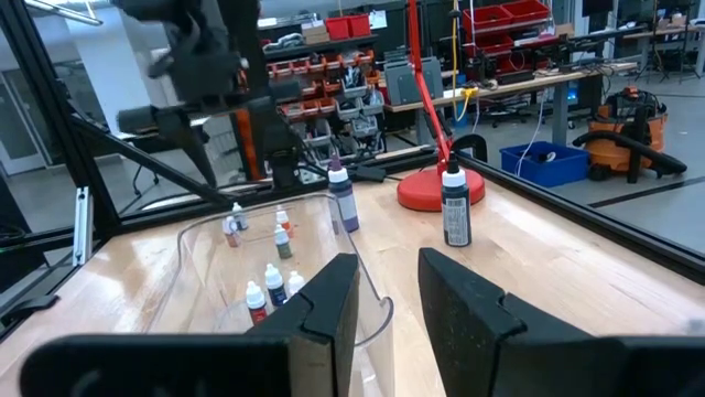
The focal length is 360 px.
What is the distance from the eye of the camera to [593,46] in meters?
2.973

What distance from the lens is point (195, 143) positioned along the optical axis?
366mm

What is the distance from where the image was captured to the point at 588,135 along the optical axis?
2.128 m

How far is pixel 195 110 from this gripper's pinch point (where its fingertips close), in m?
0.322

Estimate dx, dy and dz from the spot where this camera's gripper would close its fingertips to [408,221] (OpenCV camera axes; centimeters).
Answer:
(7.2, 1.5, 44.7)

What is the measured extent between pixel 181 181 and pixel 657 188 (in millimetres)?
2348

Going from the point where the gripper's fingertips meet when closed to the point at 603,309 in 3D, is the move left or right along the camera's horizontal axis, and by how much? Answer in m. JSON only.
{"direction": "right", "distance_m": 0.212}

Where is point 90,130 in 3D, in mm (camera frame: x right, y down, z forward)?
(-488, -127, 652)

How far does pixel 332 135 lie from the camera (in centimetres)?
214.8

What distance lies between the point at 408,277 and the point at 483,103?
10.745ft

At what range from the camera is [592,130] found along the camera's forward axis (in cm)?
212.1

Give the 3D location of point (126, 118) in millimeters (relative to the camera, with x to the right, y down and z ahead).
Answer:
(-224, -79, 346)

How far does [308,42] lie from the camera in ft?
7.007

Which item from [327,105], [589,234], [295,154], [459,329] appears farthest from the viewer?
[327,105]

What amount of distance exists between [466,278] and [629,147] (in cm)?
245.6

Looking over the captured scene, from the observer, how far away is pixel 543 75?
7.748 ft

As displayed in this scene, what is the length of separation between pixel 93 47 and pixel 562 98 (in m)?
4.169

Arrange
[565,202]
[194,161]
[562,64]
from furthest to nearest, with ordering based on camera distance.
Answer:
[562,64] → [565,202] → [194,161]

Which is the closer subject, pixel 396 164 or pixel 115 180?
pixel 396 164

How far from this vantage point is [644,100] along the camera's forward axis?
1.961m

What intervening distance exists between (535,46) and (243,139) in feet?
8.907

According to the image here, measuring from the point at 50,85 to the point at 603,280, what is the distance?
86.3 centimetres

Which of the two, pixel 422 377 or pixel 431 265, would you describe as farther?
pixel 422 377

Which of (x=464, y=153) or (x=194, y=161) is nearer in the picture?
(x=194, y=161)

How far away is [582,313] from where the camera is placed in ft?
1.036

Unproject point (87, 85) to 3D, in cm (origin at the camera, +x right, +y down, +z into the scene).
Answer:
(-267.7, -114.1, 352.8)

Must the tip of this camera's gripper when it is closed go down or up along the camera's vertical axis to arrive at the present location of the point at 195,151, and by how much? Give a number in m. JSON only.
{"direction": "up", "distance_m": 0.068}
